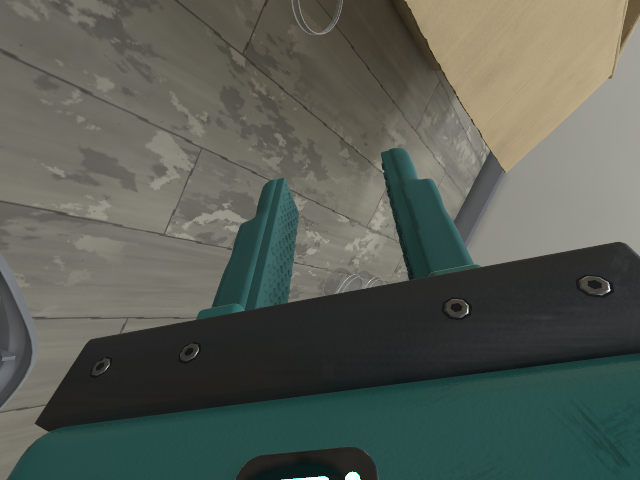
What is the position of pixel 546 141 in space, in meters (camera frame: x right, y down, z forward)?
(0.921, -0.400, 1.406)

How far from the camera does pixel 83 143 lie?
16.72 inches

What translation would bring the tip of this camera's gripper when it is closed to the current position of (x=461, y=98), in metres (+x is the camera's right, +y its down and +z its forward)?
(0.173, -0.156, 0.290)

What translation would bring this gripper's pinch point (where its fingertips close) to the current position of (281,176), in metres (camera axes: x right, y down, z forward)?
(-0.084, -0.102, 0.534)

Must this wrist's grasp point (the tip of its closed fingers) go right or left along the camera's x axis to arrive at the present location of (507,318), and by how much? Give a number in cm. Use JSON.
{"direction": "right", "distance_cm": 2.2}

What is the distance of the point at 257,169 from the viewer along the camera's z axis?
634 mm

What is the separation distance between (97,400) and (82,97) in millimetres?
459

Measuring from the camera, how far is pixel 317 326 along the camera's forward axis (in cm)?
6.4

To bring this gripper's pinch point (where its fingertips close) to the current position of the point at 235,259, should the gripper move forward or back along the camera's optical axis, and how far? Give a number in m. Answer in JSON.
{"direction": "back", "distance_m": 0.040}

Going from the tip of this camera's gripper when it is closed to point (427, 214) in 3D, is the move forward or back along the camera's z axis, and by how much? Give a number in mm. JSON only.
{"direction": "back", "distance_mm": 51}

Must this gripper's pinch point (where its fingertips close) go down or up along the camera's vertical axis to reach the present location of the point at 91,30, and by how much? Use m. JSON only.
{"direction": "up", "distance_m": 0.210}

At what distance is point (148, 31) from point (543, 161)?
4.869ft

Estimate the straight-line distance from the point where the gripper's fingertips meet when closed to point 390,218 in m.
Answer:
0.971

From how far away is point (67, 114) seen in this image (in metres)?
0.402

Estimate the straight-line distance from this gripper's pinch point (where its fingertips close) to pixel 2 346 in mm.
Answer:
250

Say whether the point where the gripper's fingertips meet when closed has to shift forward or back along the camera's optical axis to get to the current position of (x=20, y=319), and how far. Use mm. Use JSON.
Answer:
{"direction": "forward", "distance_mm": 73}

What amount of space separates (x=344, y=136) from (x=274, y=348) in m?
0.755

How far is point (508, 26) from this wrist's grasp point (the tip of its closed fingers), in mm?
375

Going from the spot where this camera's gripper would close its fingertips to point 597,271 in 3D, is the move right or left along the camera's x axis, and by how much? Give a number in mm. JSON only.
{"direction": "right", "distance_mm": 37}

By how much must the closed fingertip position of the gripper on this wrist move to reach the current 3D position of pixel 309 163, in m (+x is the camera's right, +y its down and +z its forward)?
(-0.030, -0.137, 0.576)
